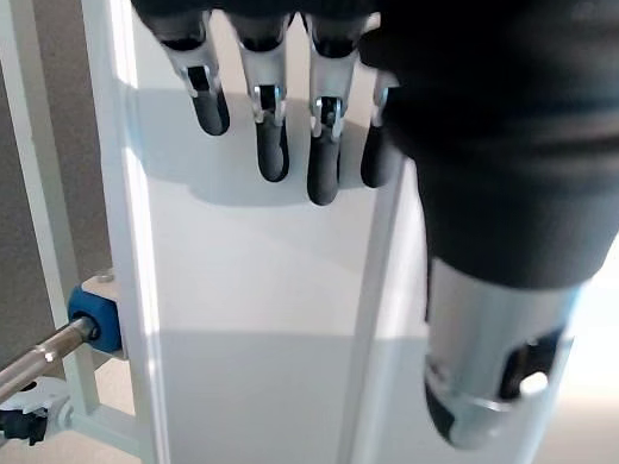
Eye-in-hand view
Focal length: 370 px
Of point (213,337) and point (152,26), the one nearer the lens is point (152,26).
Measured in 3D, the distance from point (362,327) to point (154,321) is 12 cm.
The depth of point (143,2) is 8 cm.
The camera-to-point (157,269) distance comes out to 20 cm.
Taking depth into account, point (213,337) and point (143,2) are 16 cm apart.
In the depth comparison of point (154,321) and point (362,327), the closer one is point (362,327).
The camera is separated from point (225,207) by 17 cm.
